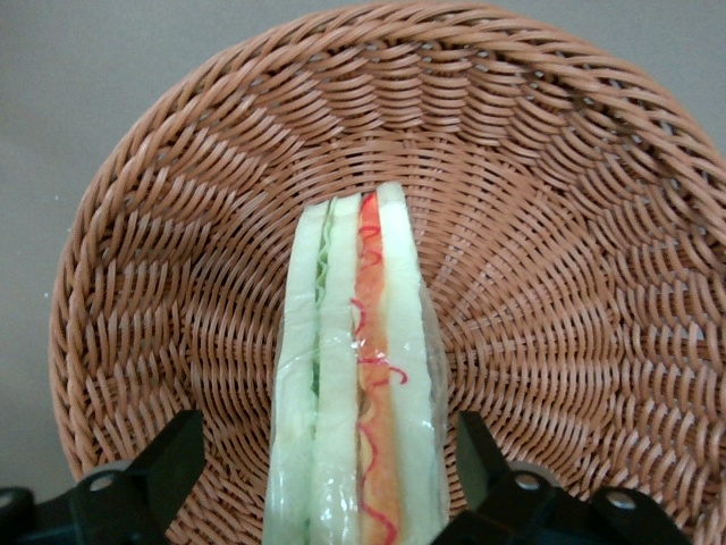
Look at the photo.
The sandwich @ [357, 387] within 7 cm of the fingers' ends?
yes
